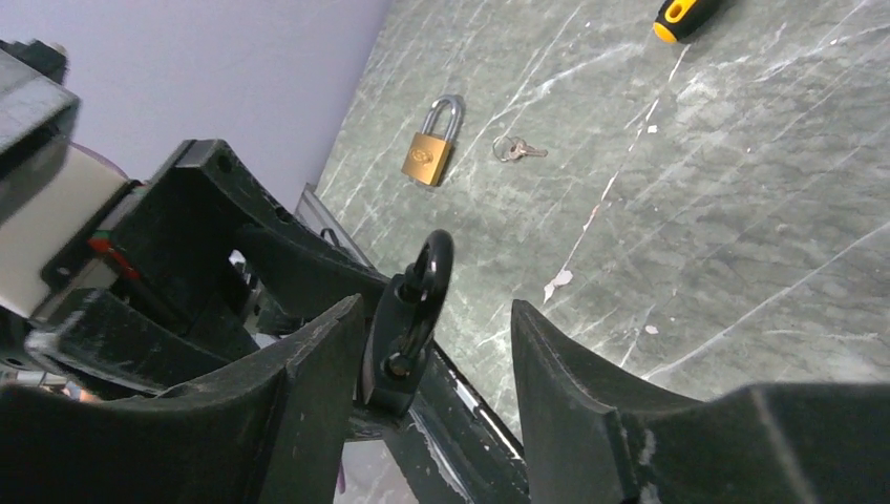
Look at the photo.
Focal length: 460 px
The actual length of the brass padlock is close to 10.3 centimetres.
